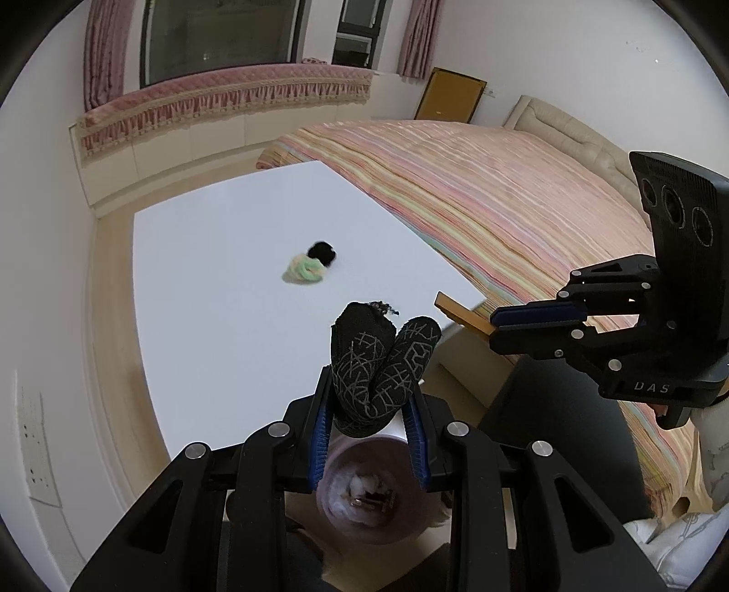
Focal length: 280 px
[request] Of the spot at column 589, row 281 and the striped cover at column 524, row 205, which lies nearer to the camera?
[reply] the spot at column 589, row 281
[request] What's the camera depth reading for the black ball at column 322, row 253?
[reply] 11.0 inches
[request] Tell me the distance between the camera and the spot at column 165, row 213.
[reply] 12.3 inches
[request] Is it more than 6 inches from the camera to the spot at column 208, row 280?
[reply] yes
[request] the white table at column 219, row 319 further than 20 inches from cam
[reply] no
